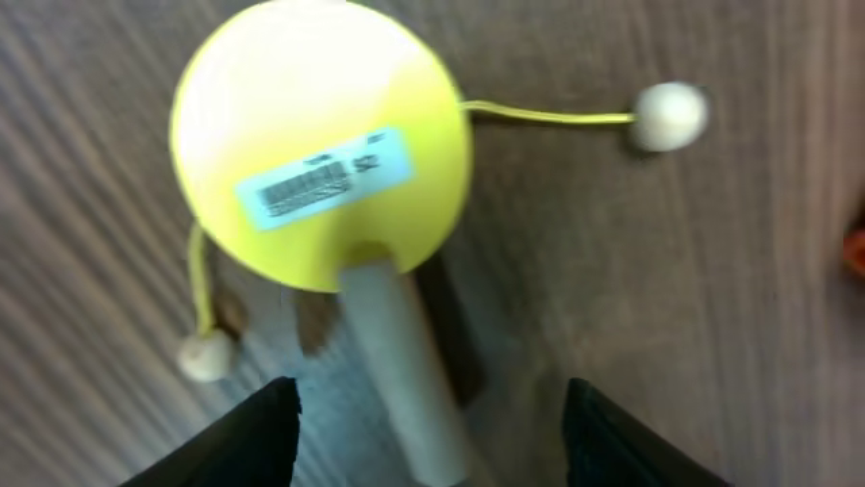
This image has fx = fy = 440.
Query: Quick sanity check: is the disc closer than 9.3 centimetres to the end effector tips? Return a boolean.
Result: true
